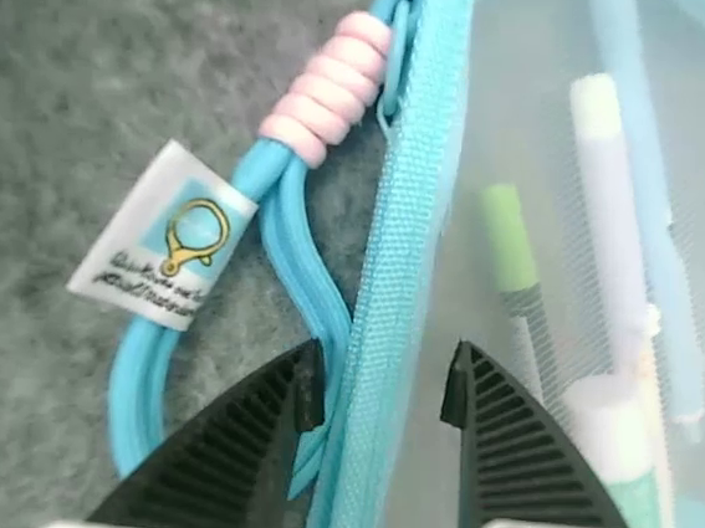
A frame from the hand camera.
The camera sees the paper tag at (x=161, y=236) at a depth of 0.11 m.
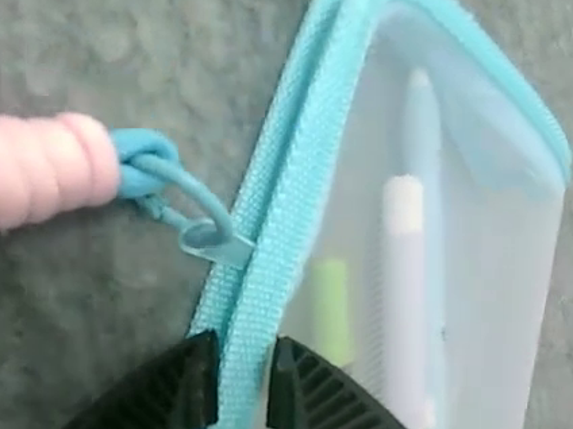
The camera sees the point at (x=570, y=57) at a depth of 0.29 m.
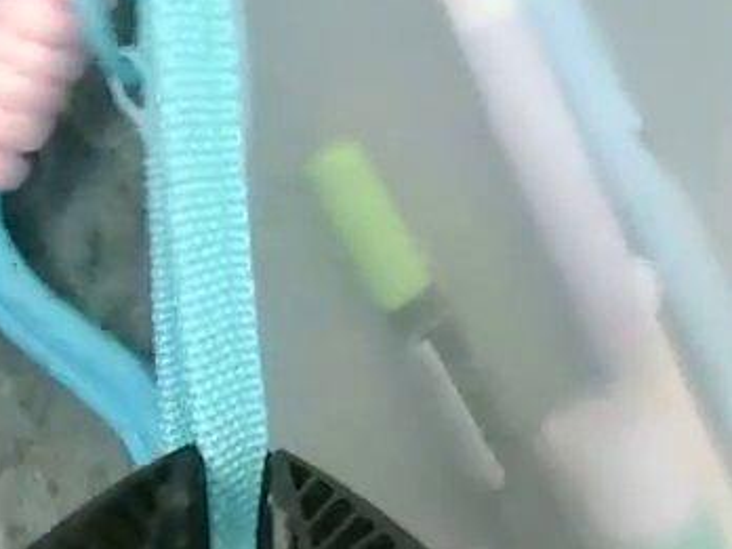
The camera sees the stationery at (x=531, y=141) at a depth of 0.18 m.
